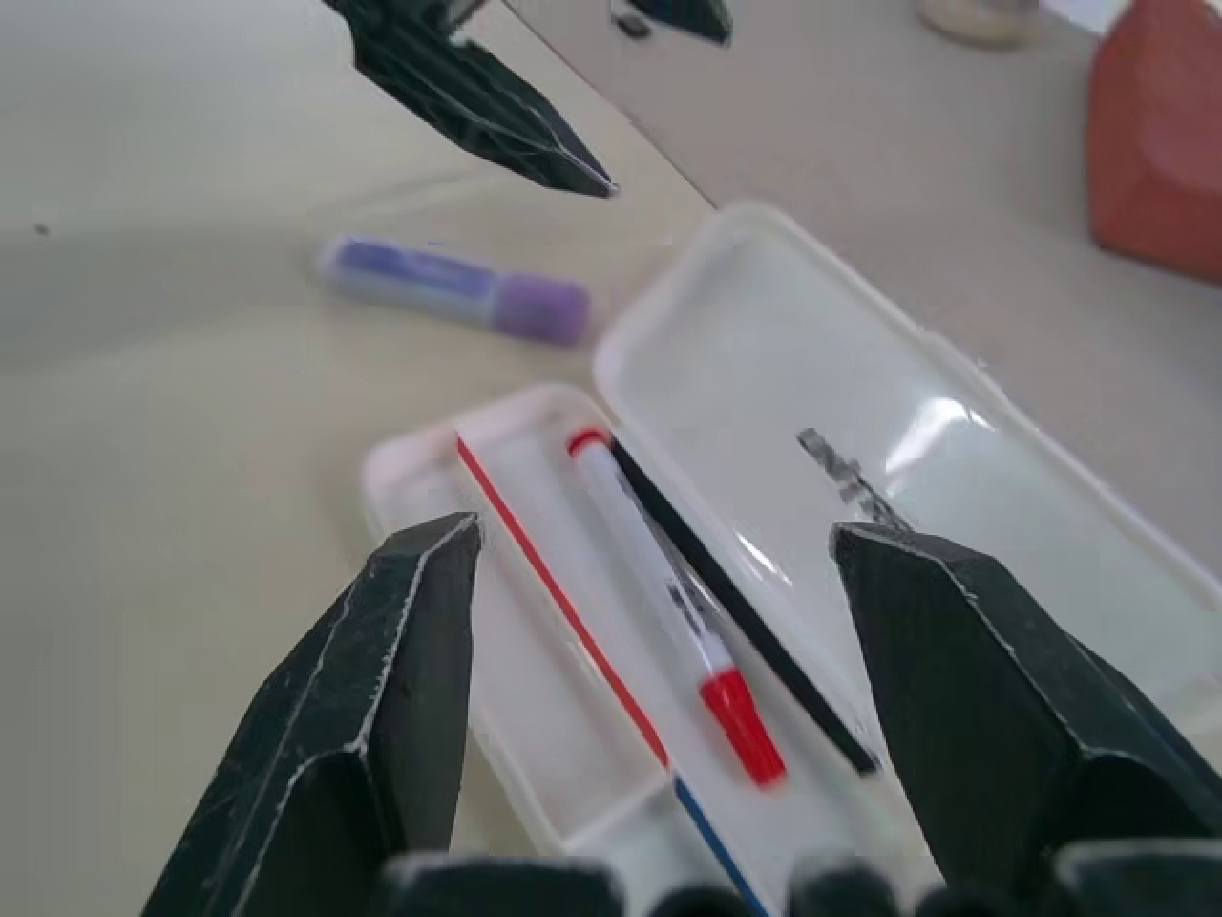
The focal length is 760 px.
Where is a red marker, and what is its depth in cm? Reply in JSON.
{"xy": [722, 688], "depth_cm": 21.3}
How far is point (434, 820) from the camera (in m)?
0.08
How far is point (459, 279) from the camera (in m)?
0.30
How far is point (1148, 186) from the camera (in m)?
0.35
